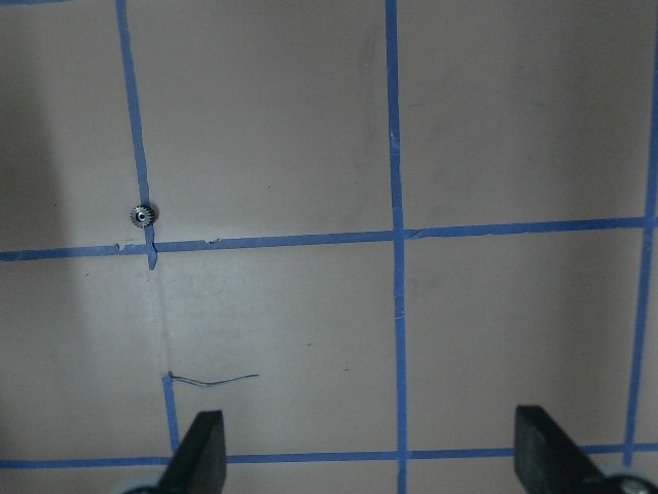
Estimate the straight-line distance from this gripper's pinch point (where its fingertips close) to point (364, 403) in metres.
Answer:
0.364

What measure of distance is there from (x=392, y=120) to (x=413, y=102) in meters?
0.026

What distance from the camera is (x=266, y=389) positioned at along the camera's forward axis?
1.663 feet

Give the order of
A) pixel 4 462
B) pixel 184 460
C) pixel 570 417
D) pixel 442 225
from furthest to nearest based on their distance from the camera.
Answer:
pixel 4 462 → pixel 570 417 → pixel 442 225 → pixel 184 460

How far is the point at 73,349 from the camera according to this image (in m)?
0.505

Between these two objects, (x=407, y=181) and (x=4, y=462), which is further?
(x=4, y=462)

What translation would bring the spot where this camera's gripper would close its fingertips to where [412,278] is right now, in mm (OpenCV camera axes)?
(70, -26, 317)

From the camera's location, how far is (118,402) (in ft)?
1.694

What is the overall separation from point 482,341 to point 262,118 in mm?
310

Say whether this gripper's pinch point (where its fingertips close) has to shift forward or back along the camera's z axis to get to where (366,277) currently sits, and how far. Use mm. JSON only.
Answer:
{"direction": "forward", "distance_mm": 318}

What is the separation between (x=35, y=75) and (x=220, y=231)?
225mm

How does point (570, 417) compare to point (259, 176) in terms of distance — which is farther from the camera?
point (570, 417)

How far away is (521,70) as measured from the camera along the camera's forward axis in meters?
0.433

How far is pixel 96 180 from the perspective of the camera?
467 mm

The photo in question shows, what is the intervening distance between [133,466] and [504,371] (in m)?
0.418

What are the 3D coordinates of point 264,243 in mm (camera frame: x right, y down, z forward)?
(-66, -4, 474)

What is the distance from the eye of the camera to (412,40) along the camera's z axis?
43.1 cm

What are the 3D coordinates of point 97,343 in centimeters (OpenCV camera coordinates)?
(-24.6, 10.1, 50.3)

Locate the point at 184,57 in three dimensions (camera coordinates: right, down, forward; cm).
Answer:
(-13.5, -17.5, 44.0)

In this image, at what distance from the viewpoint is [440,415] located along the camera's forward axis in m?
0.506

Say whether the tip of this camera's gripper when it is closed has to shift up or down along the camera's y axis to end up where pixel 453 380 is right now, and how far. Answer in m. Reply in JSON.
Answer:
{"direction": "down", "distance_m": 0.081}

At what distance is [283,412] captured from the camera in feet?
1.679

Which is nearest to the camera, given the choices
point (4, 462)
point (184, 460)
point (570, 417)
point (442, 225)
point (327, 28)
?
point (184, 460)

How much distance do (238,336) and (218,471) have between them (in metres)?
0.365

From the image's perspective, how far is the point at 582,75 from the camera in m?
0.432

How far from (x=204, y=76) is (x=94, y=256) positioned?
21.1cm
